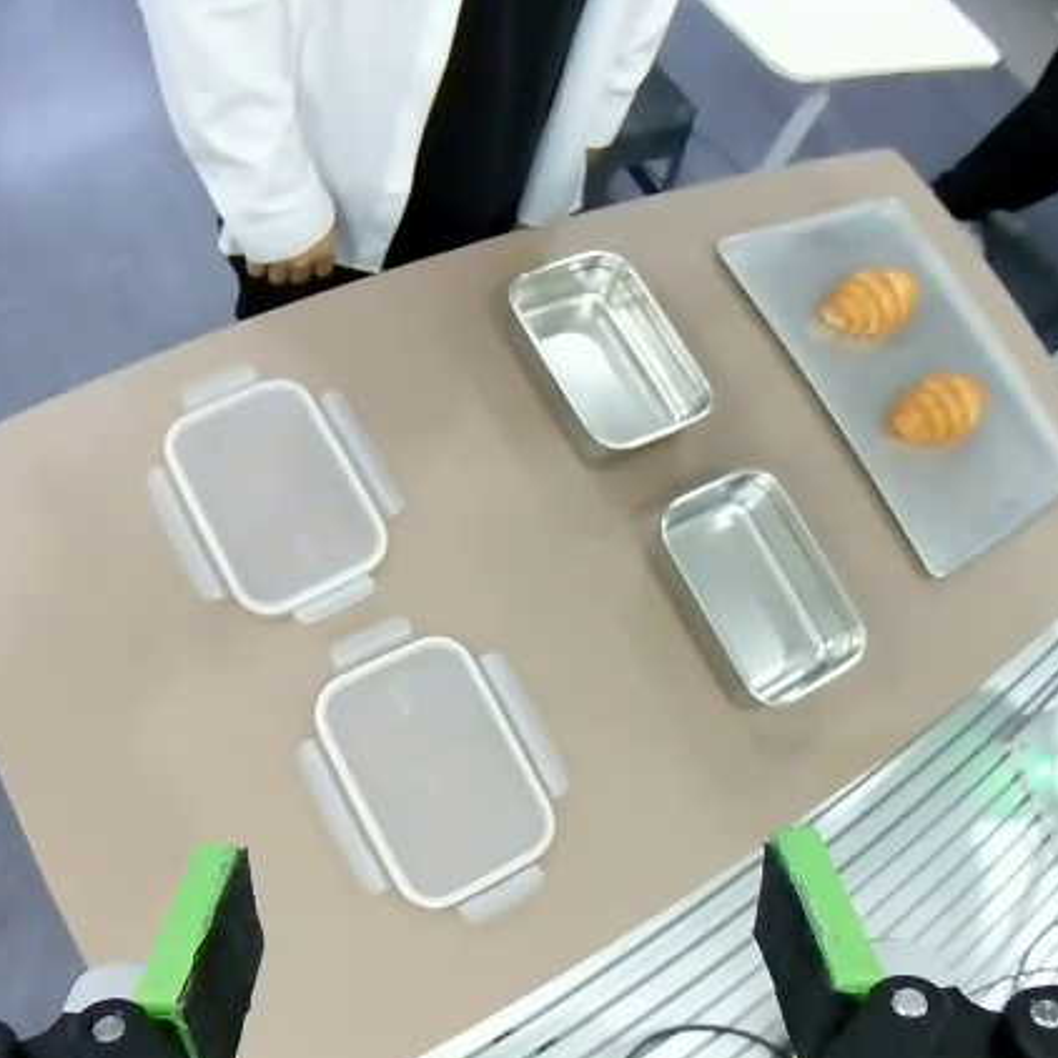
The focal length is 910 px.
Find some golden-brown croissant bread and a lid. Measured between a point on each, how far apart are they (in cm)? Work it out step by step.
Golden-brown croissant bread: at (873, 304), depth ≈ 86.3 cm
Lid: at (427, 758), depth ≈ 67.1 cm
Difference in the image plane ≈ 61.6 cm
Depth difference = 86.3 - 67.1 = 19.2 cm
Total distance = sqrt(difference in the image plane^2 + depth difference^2) = sqrt(61.6^2 + 19.2^2) = 64.5 cm
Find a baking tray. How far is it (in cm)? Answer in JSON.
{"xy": [956, 500], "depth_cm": 85.9}
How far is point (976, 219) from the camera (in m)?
2.256
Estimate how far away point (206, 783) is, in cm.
63.1
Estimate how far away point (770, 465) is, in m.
0.818
